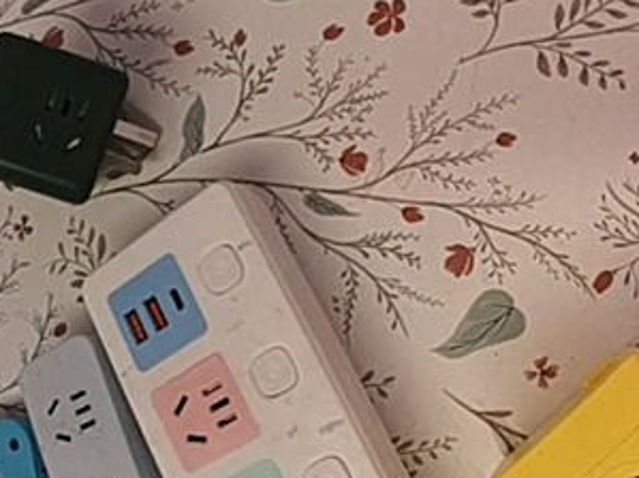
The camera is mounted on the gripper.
1. Range to point (x=240, y=146) (cm)?
I'd say 29.7 cm.
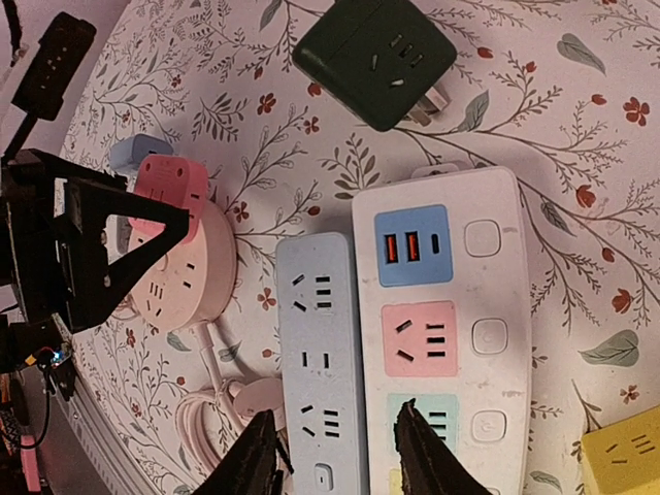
2. Range to point (x=333, y=220) (cm)?
I'd say 20.5 cm.
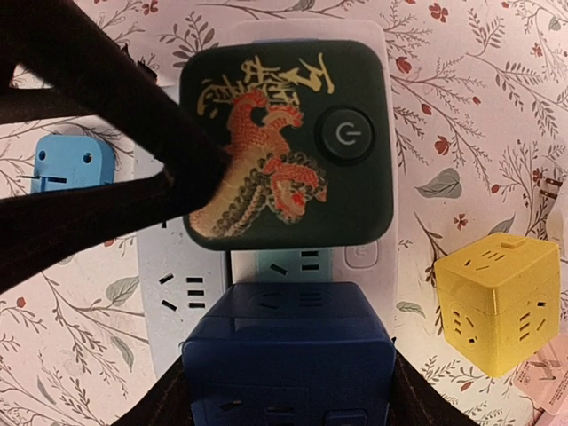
3. Range to point (x=43, y=98) (cm)?
I'd say 8.6 cm.
